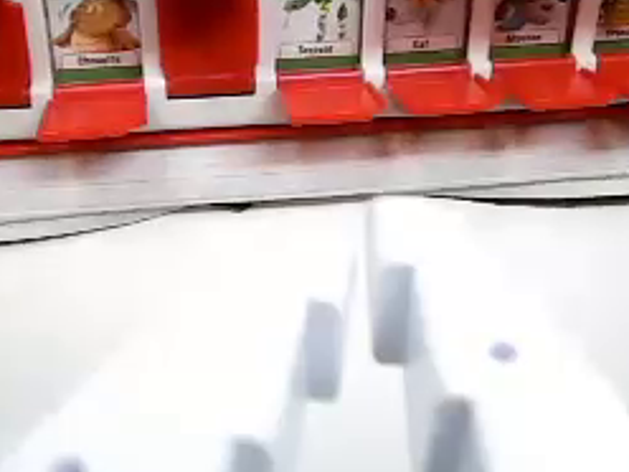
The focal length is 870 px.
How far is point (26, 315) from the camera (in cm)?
25.7
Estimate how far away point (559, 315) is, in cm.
26.5
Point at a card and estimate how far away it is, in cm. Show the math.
Location: (536, 11)
Opposite edges: (495, 13), (570, 20)
Size in pixels = sqrt((570 - 495)**2 + (20 - 13)**2) = 75 px
True size ~ 2.3 cm
Depth = focal length * true size / size in pixels = 870 * 2.3 / 75 = 26.7 cm
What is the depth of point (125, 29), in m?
0.25
